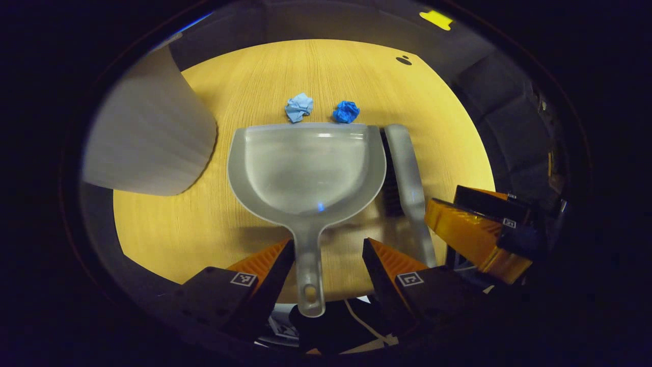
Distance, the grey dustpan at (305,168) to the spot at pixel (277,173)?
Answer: 3.6 cm
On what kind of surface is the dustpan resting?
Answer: A light wooden tabletop
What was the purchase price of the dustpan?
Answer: The price of the dustpan cannot be determined from the photo.
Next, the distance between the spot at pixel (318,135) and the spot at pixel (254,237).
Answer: 16.9 cm
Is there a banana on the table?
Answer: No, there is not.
